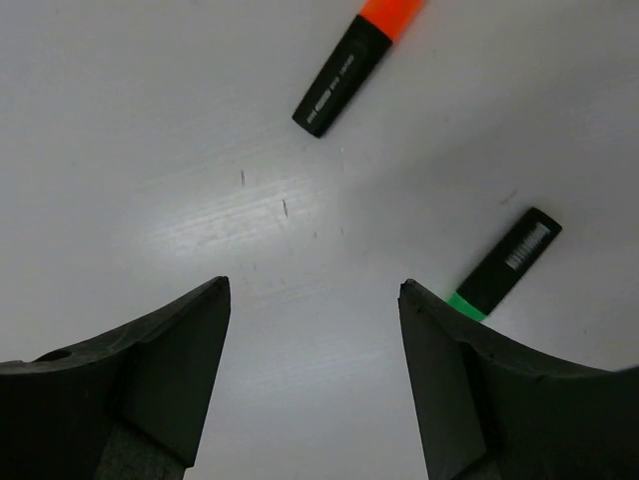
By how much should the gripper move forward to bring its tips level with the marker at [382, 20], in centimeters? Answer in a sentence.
The remaining forward travel before the fingers are even with the marker at [382, 20] is 16.0 cm.
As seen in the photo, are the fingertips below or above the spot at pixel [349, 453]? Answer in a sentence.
The fingertips appear above the spot at pixel [349, 453] in the photo.
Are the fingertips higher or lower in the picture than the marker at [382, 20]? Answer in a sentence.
In the picture, the fingertips appear lower than the marker at [382, 20].
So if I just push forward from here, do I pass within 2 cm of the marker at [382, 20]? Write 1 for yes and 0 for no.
0
